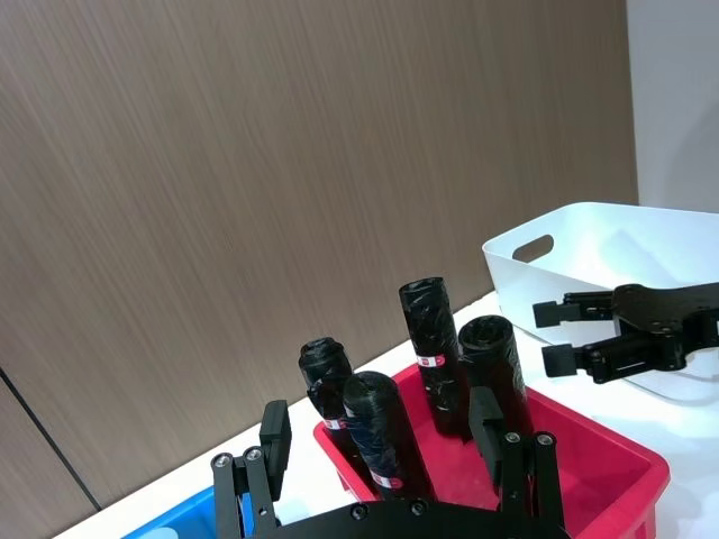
Query: Estimate how far the spot at <380, 302> lies from the white box at <584, 241> in the physical scene. Round it.
Result: Just about 32 centimetres.
Query: Checking: how far is the white box at <584, 241> from my camera right now? Round it.
Result: I'd say 66 centimetres.
Query: quick check: the spot at <671, 489> or the spot at <667, 328> closer to cam?
Result: Pretty sure it's the spot at <667, 328>.
Query: Next, the distance between the spot at <671, 489> and the spot at <207, 79>. Round it.
Result: Around 58 centimetres.
Query: How far apart are the spot at <435, 447> and the spot at <71, 160> in real space, point to point? Round it.
Result: About 47 centimetres.
